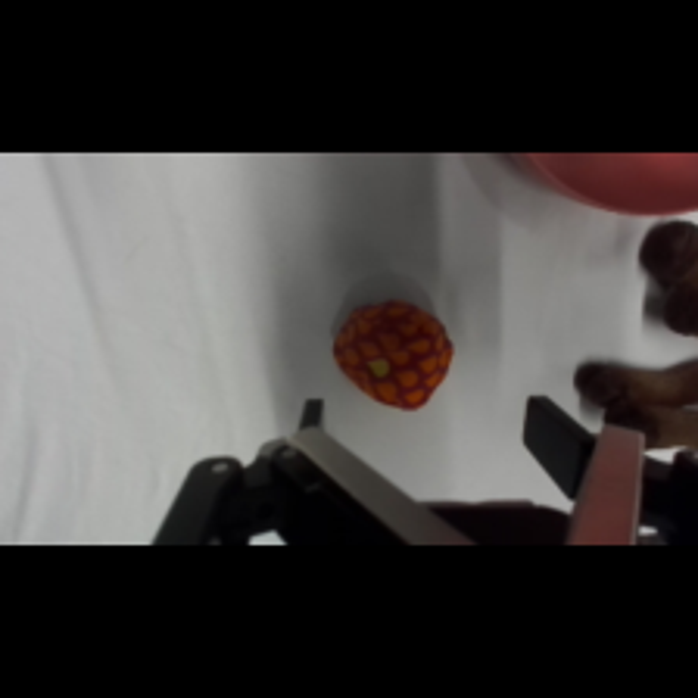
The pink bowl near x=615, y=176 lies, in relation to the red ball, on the right side of it in the image.
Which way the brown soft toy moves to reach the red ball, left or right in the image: left.
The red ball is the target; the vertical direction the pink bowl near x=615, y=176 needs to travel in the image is down.
